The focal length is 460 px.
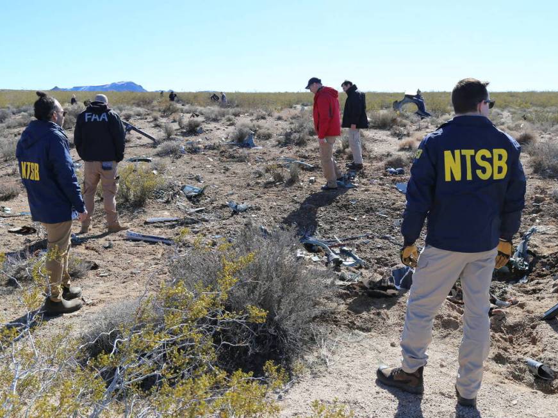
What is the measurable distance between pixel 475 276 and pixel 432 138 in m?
0.90

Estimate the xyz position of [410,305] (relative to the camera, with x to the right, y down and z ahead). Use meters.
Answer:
(0.87, 0.63, 3.03)

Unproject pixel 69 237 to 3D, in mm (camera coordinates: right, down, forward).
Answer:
(-1964, 264, 4271)

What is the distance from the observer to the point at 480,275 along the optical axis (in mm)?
2857

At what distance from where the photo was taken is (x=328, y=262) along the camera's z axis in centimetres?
565

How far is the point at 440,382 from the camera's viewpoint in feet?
11.0

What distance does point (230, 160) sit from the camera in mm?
11477

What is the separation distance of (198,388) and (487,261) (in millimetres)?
1899

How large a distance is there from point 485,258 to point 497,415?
1.06m

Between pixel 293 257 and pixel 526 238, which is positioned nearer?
pixel 293 257

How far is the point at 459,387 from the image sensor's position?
308 cm

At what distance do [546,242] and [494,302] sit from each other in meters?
1.95

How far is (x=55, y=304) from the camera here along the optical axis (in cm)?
426

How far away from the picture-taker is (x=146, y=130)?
16.4 m

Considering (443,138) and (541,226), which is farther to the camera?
(541,226)

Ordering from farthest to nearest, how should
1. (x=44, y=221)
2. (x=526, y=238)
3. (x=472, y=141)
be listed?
(x=526, y=238) > (x=44, y=221) > (x=472, y=141)

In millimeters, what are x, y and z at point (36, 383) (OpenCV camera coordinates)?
(-1160, 834, 2180)

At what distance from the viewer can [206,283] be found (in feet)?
13.0

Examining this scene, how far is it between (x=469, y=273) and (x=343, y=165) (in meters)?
7.87

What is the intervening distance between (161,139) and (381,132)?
739 cm

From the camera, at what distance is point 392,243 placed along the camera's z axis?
6330 mm

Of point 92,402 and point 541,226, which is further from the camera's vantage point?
point 541,226

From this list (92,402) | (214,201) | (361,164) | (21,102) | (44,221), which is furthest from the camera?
(21,102)
